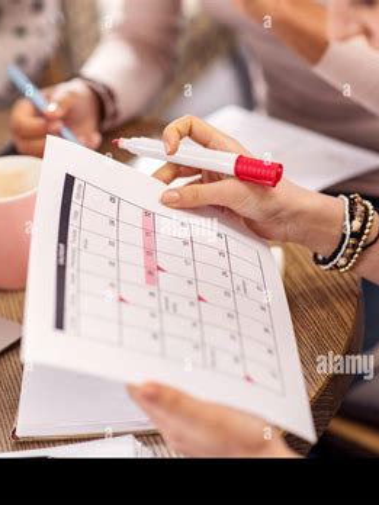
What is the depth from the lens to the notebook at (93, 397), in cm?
67.1
